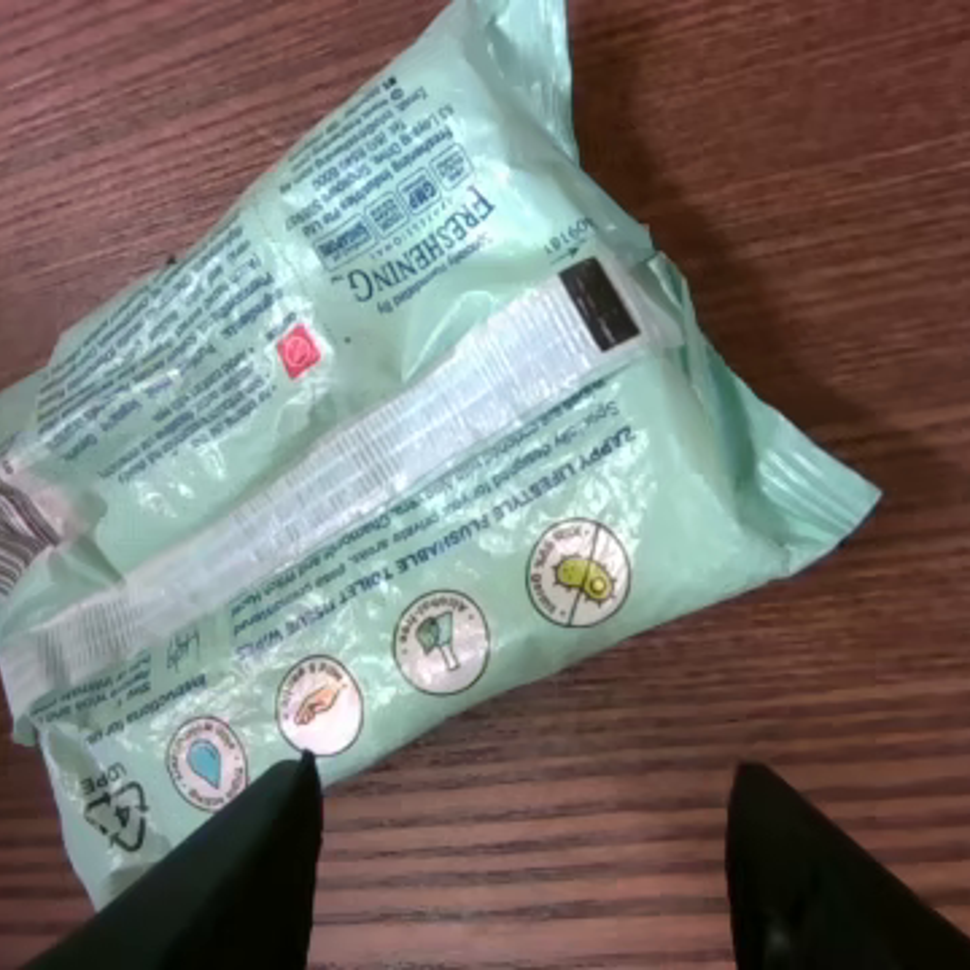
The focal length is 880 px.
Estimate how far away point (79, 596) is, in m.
0.124
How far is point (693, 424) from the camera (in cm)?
9.7
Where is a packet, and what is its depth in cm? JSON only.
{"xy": [389, 459], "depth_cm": 10.7}
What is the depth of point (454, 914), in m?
0.139
